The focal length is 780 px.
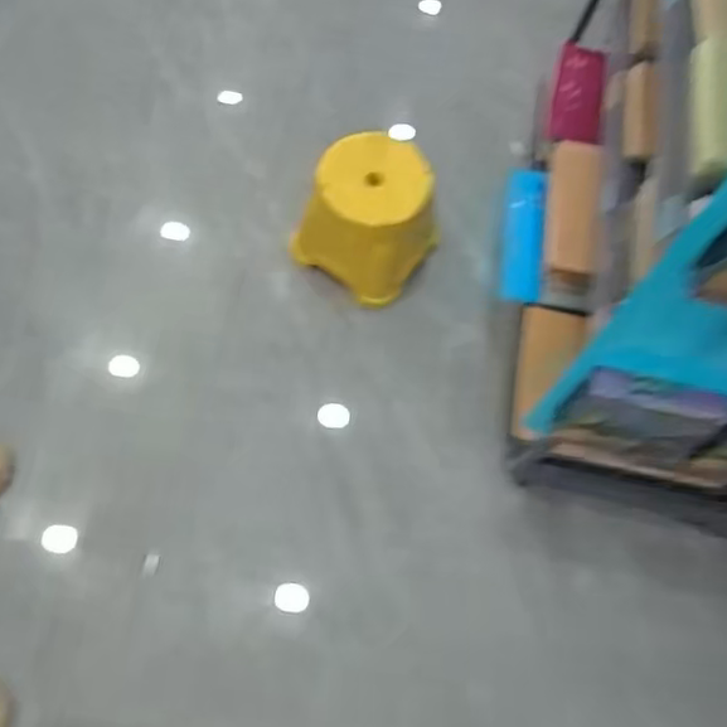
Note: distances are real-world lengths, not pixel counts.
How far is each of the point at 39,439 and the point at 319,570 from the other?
1.430 ft

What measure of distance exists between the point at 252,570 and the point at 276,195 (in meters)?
0.56

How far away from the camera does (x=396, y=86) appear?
1.39 metres

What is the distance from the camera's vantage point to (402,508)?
1.11m

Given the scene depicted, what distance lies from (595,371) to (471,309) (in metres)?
0.55

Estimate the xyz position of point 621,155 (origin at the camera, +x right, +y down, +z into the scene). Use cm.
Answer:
(32.0, -26.4, 95.9)

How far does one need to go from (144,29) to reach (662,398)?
115.6 cm

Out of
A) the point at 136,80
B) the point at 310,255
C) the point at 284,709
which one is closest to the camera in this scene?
the point at 284,709

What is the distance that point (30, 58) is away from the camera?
52.35 inches

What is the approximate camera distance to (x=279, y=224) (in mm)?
1203

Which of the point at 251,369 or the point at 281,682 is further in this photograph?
the point at 251,369

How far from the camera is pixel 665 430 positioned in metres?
0.63

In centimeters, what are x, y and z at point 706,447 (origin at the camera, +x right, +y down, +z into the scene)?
(27.8, 6.4, 66.4)

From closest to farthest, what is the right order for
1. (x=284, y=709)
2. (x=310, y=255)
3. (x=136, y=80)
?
(x=284, y=709), (x=310, y=255), (x=136, y=80)

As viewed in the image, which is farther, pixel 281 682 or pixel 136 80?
pixel 136 80

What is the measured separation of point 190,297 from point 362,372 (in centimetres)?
28.9

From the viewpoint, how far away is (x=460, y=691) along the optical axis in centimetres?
101.6

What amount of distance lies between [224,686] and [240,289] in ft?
1.77

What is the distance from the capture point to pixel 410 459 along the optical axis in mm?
1126

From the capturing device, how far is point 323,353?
1.17 metres

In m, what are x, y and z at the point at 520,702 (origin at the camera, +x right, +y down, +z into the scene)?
(0.187, 0.400, 1.010)

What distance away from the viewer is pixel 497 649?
1034 millimetres

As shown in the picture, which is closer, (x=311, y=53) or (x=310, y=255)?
(x=310, y=255)
